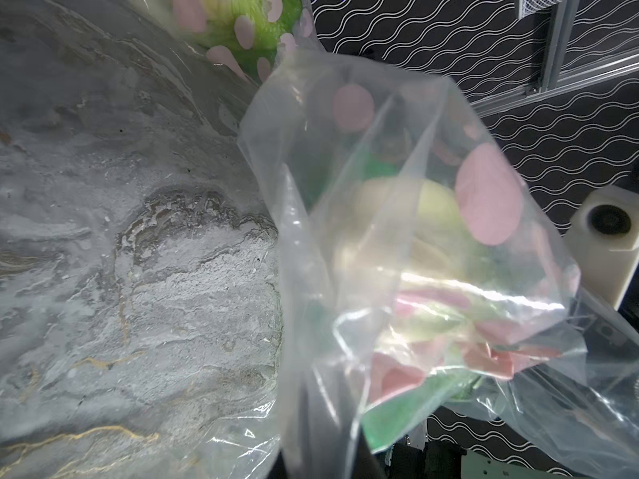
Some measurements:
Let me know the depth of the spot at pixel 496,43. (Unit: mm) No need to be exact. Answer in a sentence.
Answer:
I'd say 553 millimetres.
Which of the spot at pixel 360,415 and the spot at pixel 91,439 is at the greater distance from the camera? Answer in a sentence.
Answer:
It's the spot at pixel 91,439.
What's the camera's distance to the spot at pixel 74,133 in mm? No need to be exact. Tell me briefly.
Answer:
About 194 millimetres.
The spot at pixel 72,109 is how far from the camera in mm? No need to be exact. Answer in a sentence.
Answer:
It's about 194 millimetres away.
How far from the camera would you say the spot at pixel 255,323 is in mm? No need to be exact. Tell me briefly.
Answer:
Close to 315 millimetres.
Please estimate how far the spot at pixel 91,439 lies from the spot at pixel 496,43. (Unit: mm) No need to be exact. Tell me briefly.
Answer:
Looks like 837 millimetres.
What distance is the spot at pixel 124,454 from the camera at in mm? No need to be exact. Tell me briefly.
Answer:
Maybe 208 millimetres.
